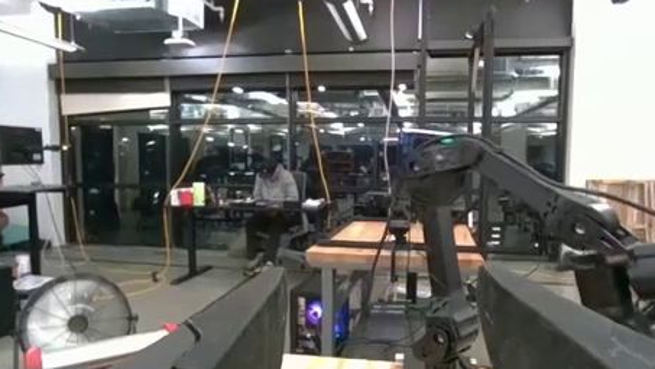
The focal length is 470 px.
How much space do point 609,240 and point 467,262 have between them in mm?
1318

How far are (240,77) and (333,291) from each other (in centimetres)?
352.3

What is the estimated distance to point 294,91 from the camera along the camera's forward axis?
16.413 feet

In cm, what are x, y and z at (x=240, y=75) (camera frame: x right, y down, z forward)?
(-92.5, -115.7, 512.1)

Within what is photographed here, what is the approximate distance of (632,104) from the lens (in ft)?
14.126

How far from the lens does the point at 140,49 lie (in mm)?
5261

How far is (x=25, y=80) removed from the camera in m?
5.076

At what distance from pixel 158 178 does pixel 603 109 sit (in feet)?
15.178

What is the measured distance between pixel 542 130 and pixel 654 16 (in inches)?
53.30

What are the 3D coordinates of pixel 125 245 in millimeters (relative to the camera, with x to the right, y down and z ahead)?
(-2258, 683, 5282)

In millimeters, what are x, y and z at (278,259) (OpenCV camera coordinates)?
(-477, 739, 4583)

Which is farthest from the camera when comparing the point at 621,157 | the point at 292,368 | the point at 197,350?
the point at 621,157

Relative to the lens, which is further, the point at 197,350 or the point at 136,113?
the point at 136,113

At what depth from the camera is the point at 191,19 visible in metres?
4.686

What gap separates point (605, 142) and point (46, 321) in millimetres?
4756

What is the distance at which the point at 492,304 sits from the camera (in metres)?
0.096

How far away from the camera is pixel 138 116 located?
5296mm

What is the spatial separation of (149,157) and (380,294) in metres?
3.183

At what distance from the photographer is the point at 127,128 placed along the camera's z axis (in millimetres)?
5309

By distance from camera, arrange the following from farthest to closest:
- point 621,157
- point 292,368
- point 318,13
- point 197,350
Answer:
point 318,13, point 621,157, point 292,368, point 197,350

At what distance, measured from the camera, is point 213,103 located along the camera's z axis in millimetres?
5145

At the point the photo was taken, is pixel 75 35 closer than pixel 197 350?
No

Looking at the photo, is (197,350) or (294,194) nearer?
(197,350)
